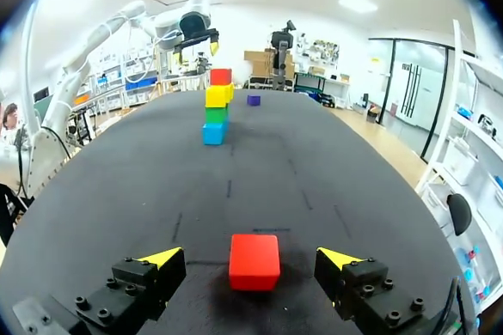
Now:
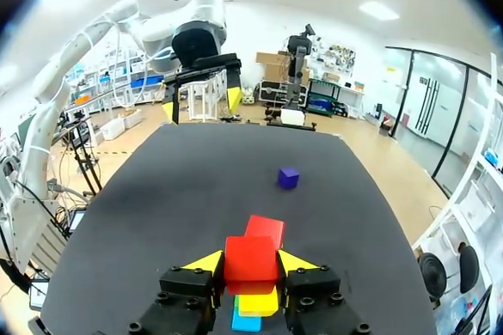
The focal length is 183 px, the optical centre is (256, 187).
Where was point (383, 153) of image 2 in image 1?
[372, 136]
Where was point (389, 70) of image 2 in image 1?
[373, 61]
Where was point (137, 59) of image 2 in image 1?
[130, 63]
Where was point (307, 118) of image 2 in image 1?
hidden
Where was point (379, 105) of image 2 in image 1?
[365, 95]
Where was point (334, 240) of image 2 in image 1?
[284, 121]
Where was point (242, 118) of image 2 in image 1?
hidden
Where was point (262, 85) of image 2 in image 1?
[250, 81]
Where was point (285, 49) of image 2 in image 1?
[269, 45]
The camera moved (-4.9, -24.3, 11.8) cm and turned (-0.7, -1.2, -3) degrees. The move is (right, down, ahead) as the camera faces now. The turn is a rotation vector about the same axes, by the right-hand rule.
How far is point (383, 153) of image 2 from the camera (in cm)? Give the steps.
In image 1: (372, 136)
Lens distortion: too large to triangulate
Estimated depth ≈ 249.3 cm
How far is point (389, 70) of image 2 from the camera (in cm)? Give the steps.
In image 1: (373, 61)
Lens distortion: too large to triangulate
Estimated depth ≈ 293.7 cm
